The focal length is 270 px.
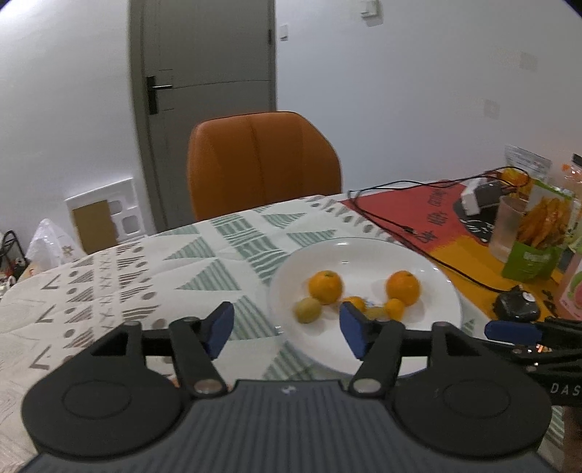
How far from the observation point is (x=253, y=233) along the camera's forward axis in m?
0.43

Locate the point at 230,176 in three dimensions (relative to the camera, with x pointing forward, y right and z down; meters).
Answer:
(0.686, -0.152, -0.175)

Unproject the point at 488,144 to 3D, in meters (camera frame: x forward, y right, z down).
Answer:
(0.583, 0.581, -0.285)

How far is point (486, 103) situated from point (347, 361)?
786mm

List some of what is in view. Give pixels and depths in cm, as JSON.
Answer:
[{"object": "white plate", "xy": [327, 347], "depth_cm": 24.4}, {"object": "patterned tablecloth", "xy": [146, 277], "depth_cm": 33.6}]

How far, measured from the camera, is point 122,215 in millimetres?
1396

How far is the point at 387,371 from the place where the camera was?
6.5 centimetres

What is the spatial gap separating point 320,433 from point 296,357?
207mm

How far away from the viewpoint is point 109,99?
42.88 inches

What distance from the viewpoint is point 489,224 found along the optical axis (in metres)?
0.47

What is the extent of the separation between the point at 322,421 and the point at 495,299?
37.6 cm

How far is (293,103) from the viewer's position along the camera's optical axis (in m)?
1.43

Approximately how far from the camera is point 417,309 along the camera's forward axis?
0.28 m

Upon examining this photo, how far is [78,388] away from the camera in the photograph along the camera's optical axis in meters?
0.05

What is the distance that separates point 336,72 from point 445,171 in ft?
2.24

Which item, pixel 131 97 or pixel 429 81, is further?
pixel 131 97

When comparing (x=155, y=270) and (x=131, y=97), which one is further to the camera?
(x=131, y=97)

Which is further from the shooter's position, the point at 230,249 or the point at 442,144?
the point at 442,144
